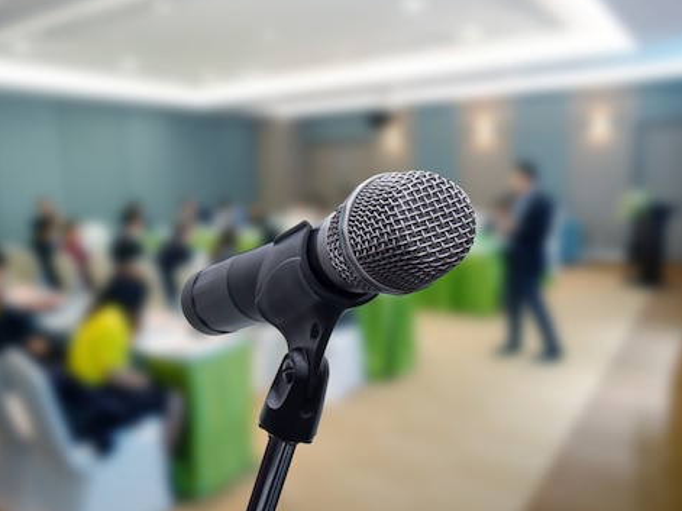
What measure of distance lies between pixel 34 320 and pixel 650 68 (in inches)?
327

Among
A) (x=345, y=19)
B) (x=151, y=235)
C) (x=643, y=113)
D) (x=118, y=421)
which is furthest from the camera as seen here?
(x=643, y=113)

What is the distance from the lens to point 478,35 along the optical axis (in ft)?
19.2

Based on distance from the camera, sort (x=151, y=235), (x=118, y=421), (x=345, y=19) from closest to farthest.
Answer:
(x=118, y=421)
(x=345, y=19)
(x=151, y=235)

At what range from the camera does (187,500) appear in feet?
6.41

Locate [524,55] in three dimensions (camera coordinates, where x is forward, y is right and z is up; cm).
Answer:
(620, 218, 237)

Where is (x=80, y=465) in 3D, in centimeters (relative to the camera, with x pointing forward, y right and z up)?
(196, -98, -79)

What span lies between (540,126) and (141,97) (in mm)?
6731

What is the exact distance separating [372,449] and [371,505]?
3.12ft

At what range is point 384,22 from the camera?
17.0ft

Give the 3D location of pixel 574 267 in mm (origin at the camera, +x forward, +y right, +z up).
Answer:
(8355, 3696, -182)

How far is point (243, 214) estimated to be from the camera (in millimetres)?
8044

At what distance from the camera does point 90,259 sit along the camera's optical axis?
523cm

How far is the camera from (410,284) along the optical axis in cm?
43

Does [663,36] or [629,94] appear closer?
[663,36]

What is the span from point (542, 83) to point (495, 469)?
7126 mm

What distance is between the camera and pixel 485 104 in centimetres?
922

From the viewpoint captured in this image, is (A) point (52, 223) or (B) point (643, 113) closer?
(A) point (52, 223)

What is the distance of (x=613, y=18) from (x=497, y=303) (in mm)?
2865

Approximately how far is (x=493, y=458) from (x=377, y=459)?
642mm

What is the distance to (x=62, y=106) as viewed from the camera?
325 inches

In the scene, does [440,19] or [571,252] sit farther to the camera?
[571,252]

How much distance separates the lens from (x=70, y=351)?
2.40 m
